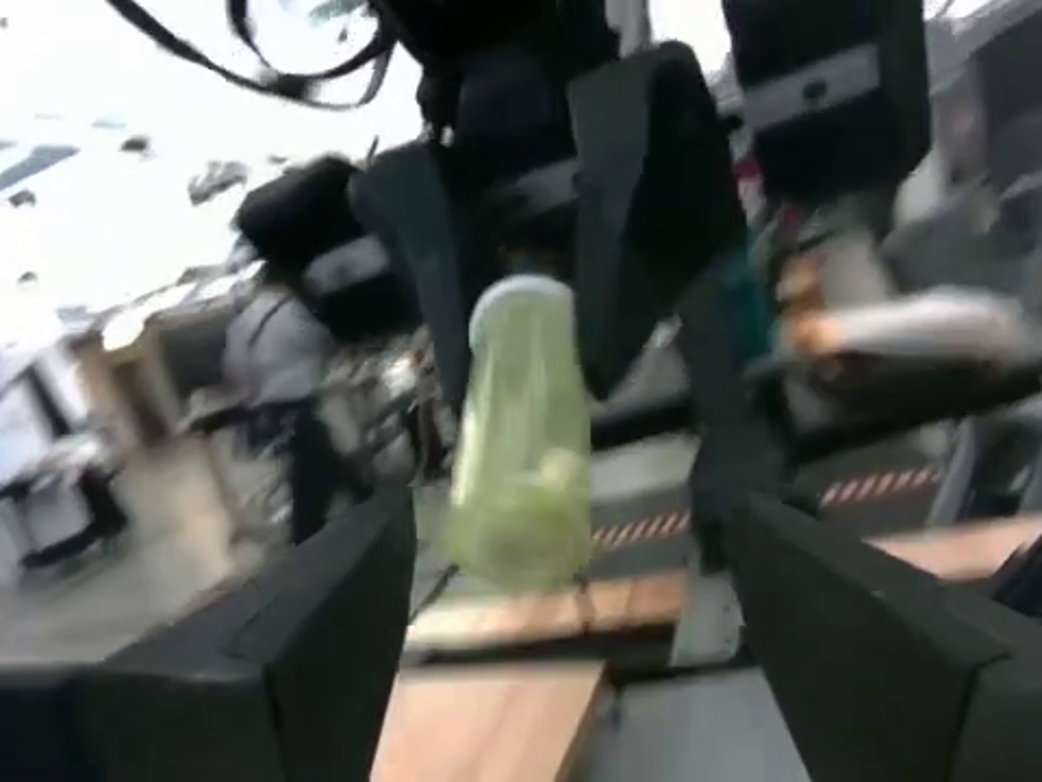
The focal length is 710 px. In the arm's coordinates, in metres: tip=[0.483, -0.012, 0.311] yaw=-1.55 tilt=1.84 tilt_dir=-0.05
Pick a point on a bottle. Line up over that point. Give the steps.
Bottle: at (526, 457)
Going straight down, the gripper lands at: (574, 519)
Gap right in the picture: about -0.005 m
Gap up in the picture: about 0.007 m
Picture right, in the arm's axes = (cos(yaw), sin(yaw)) = (cos(-1.55), sin(-1.55)) = (0.021, -1.000)
Picture up, in the arm's axes = (-sin(yaw), cos(yaw)) = (1.000, 0.021)
Move = gap right * picture right + gap up * picture up = -0.005 * (0.021, -1.000) + 0.007 * (1.000, 0.021) = (0.007, 0.005) m
Goal = tip + move = (0.483, -0.012) + (0.007, 0.005) = (0.490, -0.007) m
Distance to move = sqrt(0.007^2 + 0.005^2) = 0.009 m
Lined up to begin with (within 0.02 m)? 0.009 < 0.02, so yes
